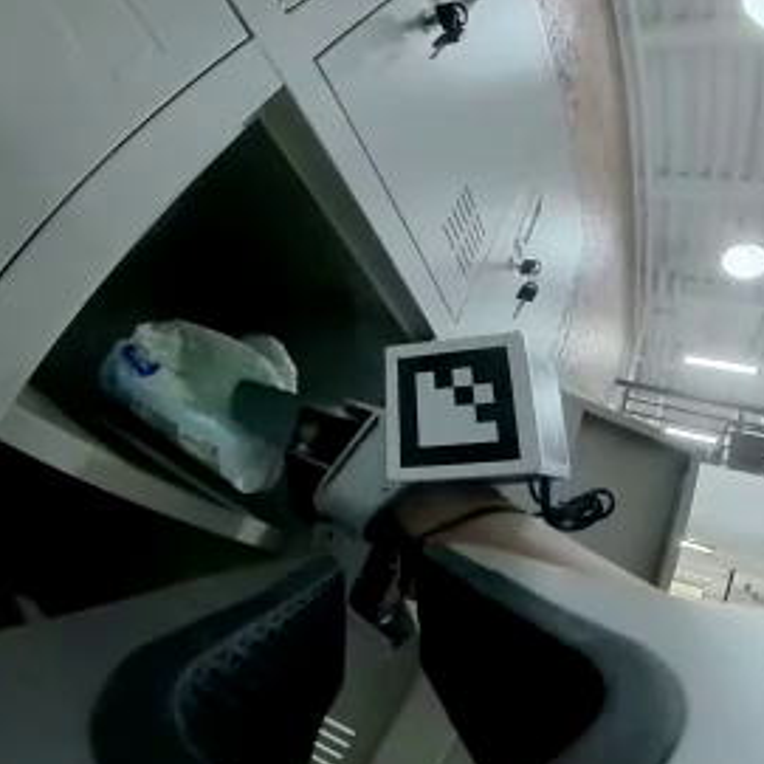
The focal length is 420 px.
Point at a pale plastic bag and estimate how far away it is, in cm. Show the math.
Position in the image: (181, 376)
Edge pixels: (175, 441), (252, 336)
Size in pixels = √((252 - 175)² + (441 - 336)²) = 130 px
Physical size ≈ 9.0 cm
Distance from the camera = focal length × physical size / size in pixels = 420 × 9.0 / 130 = 29.1 cm
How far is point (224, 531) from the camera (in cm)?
29.0
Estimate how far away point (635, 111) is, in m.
3.187
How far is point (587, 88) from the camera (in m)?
2.107
